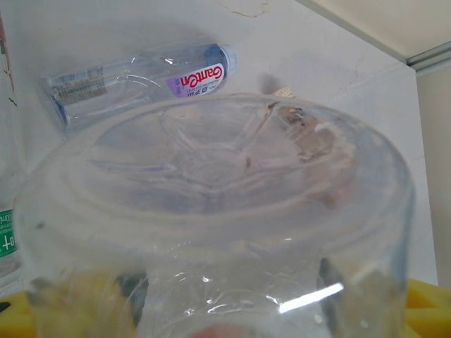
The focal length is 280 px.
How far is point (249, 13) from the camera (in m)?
0.361
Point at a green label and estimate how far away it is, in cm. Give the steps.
Position in the image: (8, 246)
Edges: (8, 210), (8, 254)
Apparent size = 254 − 210 = 44 px
Physical size ≈ 2.7 cm
Distance from the camera = focal length × physical size / apparent size = 280 × 2.7 / 44 = 17.2 cm
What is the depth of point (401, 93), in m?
0.576
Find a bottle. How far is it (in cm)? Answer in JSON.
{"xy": [85, 94], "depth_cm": 23.9}
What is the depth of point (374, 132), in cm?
49.5
